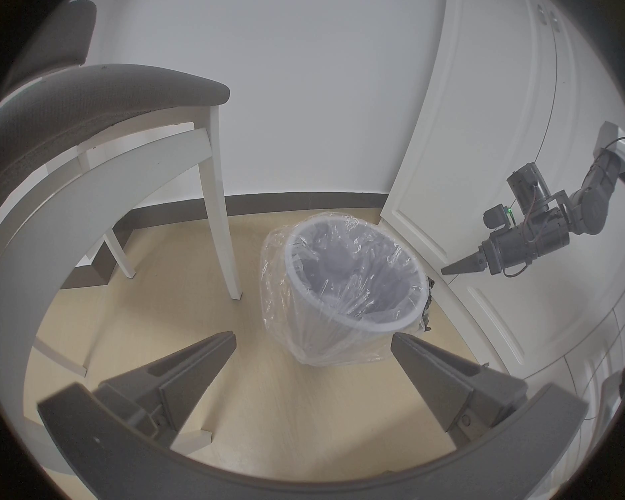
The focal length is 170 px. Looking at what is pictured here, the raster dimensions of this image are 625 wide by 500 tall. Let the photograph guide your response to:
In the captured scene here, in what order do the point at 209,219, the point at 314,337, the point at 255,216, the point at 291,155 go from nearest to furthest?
the point at 314,337
the point at 209,219
the point at 291,155
the point at 255,216

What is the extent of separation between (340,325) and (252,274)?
1.236 feet

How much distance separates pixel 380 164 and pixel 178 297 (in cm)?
98.5

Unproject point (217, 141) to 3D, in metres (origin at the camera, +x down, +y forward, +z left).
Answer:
(-0.148, 0.192, 0.129)

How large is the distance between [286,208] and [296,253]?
1.826 ft

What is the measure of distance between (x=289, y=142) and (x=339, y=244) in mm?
478

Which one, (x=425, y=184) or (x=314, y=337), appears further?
(x=425, y=184)

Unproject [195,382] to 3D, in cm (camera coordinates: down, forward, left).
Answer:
(5.7, 5.3, 5.0)

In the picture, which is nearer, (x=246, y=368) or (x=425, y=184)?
(x=246, y=368)

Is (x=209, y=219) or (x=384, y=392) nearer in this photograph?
(x=209, y=219)

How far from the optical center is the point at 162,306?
13.89 inches

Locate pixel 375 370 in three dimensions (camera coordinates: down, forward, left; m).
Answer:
(0.285, 0.340, -0.148)

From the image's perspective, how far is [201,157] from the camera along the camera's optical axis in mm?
167

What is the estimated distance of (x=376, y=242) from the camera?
13.20 inches

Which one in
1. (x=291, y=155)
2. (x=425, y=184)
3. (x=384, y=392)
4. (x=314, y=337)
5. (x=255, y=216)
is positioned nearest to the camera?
(x=314, y=337)

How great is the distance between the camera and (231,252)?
33.4 centimetres

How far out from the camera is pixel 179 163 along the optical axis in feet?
0.430

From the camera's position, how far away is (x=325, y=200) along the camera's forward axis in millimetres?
817

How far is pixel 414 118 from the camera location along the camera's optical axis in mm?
643

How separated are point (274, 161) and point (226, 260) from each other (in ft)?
1.495

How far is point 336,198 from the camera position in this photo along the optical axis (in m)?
0.833

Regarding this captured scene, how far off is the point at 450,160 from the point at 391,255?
0.390 metres

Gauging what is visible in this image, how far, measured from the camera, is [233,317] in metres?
0.387
